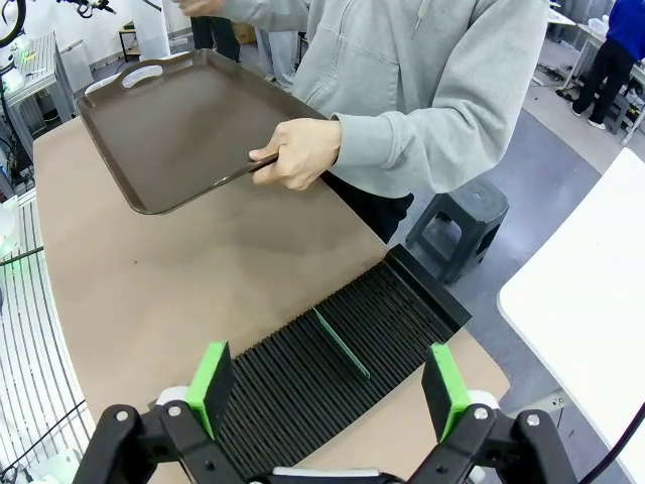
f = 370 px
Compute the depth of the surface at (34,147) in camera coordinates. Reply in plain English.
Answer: The depth of the surface at (34,147) is 30 inches.
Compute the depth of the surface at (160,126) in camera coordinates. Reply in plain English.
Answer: The depth of the surface at (160,126) is 22 inches.
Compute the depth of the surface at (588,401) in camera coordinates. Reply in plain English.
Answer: The depth of the surface at (588,401) is 20 inches.
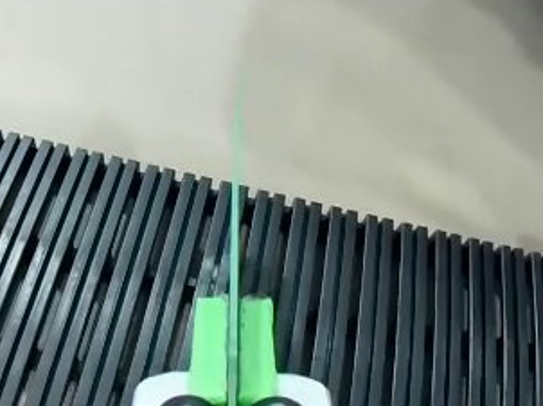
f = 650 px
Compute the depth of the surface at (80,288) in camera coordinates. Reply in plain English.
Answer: The depth of the surface at (80,288) is 9 inches.
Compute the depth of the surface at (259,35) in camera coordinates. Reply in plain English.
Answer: The depth of the surface at (259,35) is 14 inches.
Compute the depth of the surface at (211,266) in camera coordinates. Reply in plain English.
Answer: The depth of the surface at (211,266) is 10 inches.
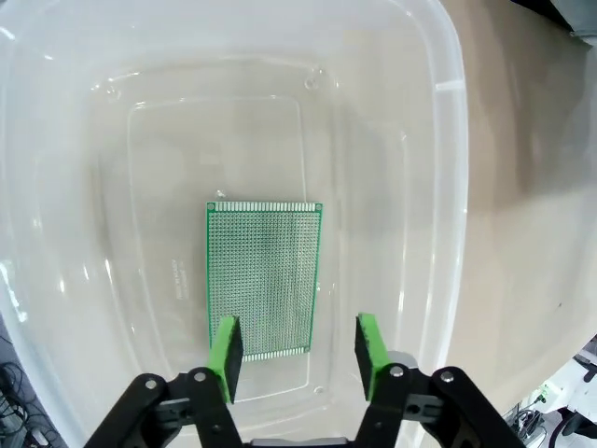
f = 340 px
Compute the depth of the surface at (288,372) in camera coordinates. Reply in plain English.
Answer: The depth of the surface at (288,372) is 10 inches.
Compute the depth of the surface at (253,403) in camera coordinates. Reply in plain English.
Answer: The depth of the surface at (253,403) is 10 inches.
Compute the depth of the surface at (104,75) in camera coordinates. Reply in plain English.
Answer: The depth of the surface at (104,75) is 7 inches.
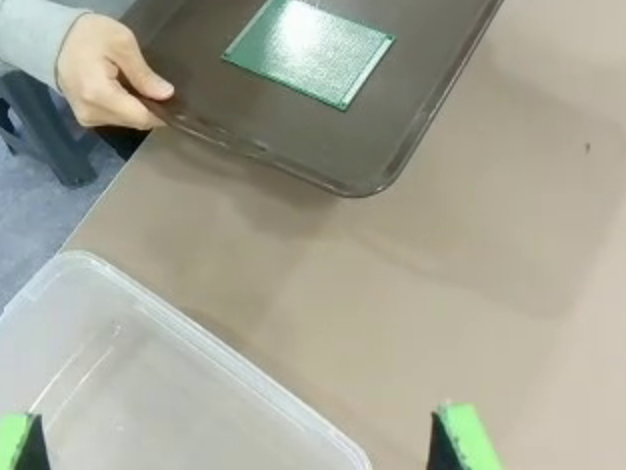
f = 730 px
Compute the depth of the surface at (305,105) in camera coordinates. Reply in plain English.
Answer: The depth of the surface at (305,105) is 22 inches.
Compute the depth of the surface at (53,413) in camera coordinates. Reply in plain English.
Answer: The depth of the surface at (53,413) is 24 inches.
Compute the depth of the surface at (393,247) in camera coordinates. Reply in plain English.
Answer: The depth of the surface at (393,247) is 26 inches.
